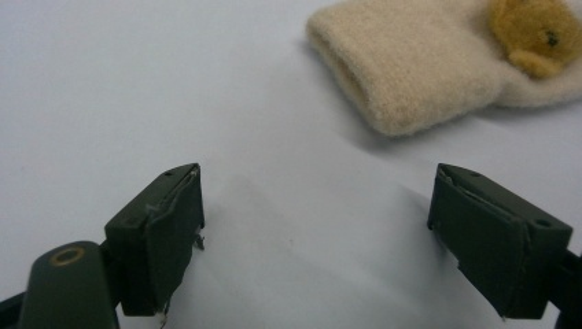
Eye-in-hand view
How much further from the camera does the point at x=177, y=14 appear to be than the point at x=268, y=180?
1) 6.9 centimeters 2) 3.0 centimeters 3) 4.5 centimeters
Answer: 3
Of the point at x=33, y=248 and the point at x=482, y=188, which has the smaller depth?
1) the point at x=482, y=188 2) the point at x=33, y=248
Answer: 1
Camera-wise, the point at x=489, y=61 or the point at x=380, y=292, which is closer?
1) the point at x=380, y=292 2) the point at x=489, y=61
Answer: 1
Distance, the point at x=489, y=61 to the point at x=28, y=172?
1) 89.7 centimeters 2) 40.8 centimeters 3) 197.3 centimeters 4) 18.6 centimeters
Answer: 4
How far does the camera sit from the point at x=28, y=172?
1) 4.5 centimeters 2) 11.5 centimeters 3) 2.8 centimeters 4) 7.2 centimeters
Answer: 2
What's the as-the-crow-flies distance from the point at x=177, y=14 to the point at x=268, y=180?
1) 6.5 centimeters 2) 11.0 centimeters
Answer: 2
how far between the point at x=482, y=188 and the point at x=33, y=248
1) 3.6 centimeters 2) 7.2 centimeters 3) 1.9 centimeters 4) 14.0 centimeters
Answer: 4
